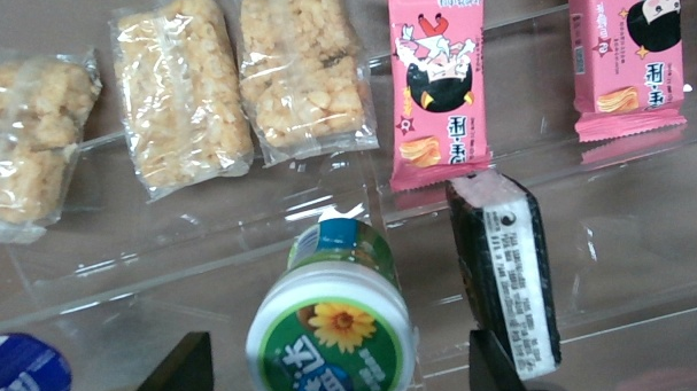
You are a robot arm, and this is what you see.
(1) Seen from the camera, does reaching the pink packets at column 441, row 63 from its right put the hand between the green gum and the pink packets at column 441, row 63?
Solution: no
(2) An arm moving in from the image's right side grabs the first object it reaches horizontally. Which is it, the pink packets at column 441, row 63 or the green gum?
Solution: the pink packets
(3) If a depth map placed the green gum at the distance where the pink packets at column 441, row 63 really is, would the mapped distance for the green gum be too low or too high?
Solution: too high
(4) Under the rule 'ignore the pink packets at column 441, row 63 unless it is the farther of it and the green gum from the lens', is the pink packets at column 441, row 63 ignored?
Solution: no
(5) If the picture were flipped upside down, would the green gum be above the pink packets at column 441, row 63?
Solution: yes
